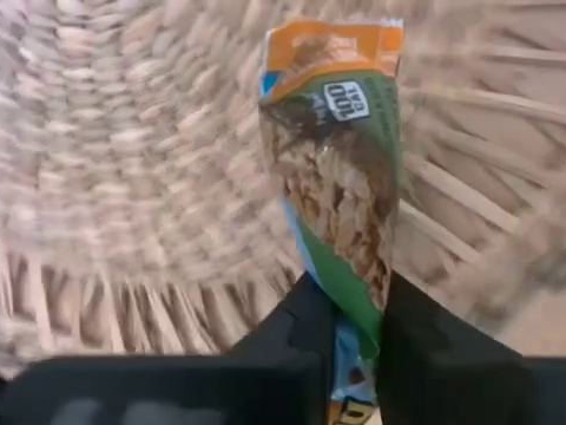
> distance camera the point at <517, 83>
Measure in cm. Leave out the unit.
10.3
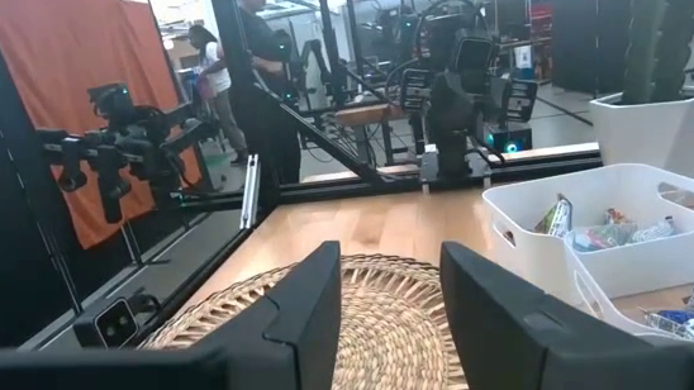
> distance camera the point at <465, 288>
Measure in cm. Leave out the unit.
8.9
